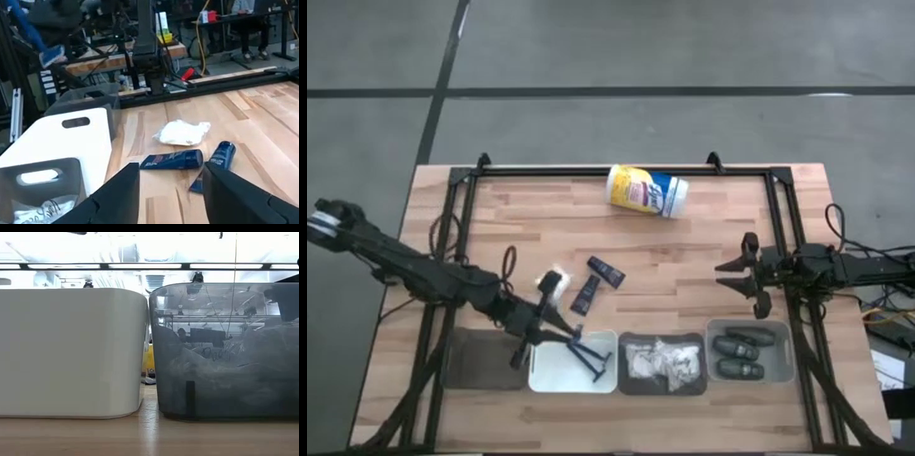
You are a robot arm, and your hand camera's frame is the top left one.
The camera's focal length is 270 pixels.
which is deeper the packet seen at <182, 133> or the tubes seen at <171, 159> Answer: the packet
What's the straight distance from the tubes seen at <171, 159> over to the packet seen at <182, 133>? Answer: approximately 3.5 inches
